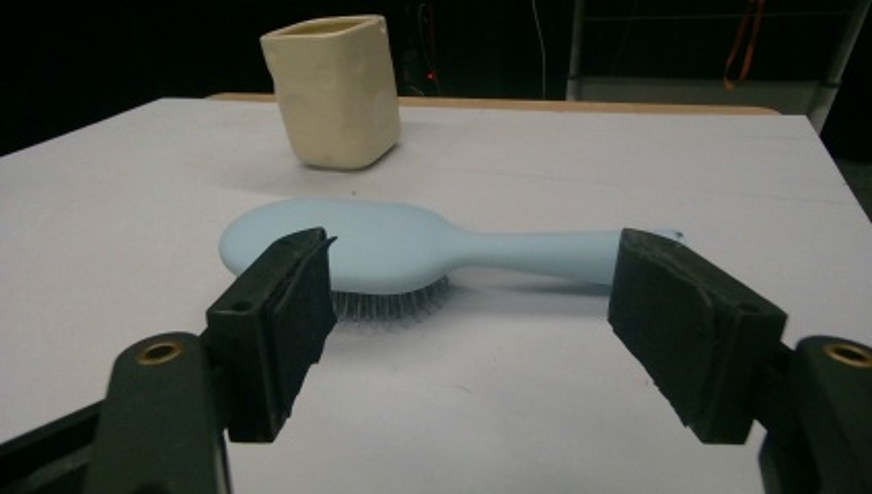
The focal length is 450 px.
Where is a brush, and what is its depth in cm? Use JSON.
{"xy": [397, 250], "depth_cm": 20.5}
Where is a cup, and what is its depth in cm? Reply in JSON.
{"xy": [325, 54], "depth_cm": 31.4}
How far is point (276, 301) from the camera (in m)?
0.075
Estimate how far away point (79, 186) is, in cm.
40.4
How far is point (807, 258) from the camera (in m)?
0.226
